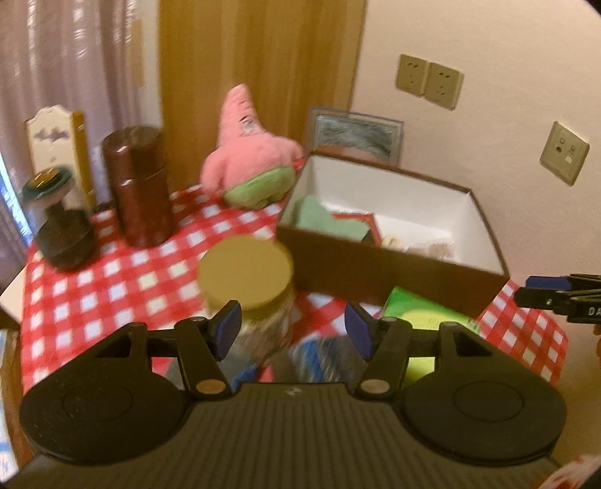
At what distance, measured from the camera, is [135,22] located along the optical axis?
527 mm

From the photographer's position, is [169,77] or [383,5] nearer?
[169,77]

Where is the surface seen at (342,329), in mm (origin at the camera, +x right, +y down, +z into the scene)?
(68, 127, 374)

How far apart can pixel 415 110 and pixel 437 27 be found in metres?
0.218

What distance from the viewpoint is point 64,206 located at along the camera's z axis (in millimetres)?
345

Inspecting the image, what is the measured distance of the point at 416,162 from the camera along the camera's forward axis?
616 mm

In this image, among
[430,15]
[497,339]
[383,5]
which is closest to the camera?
[497,339]

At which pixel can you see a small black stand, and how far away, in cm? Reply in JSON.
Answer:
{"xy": [64, 230], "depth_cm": 35.4}

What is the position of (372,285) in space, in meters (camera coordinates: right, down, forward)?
(0.109, 0.064, 0.374)

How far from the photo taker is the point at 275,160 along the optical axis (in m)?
0.509

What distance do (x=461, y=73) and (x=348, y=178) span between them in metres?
0.342

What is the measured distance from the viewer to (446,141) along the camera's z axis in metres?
0.528

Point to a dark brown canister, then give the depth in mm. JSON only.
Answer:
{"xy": [139, 188], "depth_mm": 386}

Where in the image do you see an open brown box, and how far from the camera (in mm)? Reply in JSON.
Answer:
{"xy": [379, 263], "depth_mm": 344}

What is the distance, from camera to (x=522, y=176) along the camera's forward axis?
0.398m

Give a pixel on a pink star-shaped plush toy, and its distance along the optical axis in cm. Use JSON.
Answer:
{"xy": [250, 151], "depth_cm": 49.0}

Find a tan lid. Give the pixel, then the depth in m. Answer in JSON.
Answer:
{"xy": [246, 278], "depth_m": 0.258}

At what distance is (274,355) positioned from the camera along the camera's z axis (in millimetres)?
306

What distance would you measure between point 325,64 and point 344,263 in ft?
1.709

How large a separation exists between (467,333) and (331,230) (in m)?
0.392

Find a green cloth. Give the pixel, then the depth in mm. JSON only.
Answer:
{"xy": [327, 222], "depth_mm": 467}

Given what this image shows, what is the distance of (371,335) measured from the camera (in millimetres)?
97

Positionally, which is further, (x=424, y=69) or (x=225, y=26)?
(x=424, y=69)
